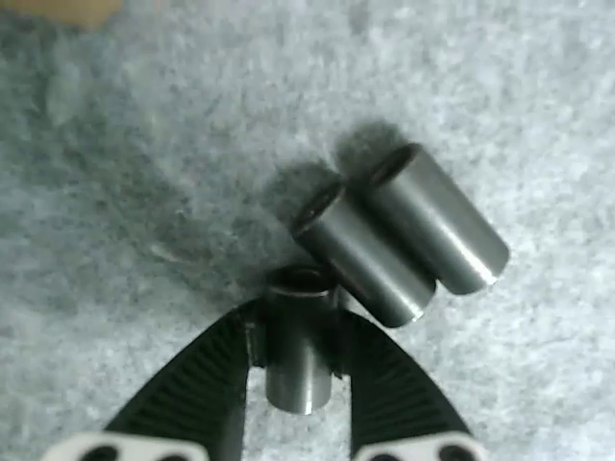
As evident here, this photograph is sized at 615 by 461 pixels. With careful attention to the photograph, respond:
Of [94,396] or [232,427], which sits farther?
[94,396]

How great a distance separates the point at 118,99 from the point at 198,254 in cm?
3.5

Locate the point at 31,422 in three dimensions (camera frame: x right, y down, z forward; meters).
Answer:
(-0.075, 0.050, 0.113)

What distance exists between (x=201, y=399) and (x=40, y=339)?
0.046 metres

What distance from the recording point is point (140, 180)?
0.089m

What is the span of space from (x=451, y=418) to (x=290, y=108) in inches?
2.66

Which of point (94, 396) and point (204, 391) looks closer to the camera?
point (204, 391)

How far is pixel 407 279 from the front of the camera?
3.95 inches

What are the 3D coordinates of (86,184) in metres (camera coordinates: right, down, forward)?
(-0.048, -0.010, 0.090)

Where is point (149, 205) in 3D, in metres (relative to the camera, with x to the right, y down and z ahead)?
(-0.036, -0.005, 0.091)

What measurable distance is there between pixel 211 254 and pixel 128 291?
0.022 meters

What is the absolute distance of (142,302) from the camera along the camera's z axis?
99mm

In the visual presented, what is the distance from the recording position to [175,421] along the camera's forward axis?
0.081m

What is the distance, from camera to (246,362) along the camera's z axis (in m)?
0.102

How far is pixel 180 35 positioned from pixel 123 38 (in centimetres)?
1.1

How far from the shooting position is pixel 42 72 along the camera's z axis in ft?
0.270

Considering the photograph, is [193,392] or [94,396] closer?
[193,392]

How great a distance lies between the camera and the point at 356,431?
83 mm

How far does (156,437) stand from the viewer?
7.6 centimetres

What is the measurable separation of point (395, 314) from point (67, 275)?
0.075 meters

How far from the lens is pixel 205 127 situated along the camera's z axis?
0.280ft
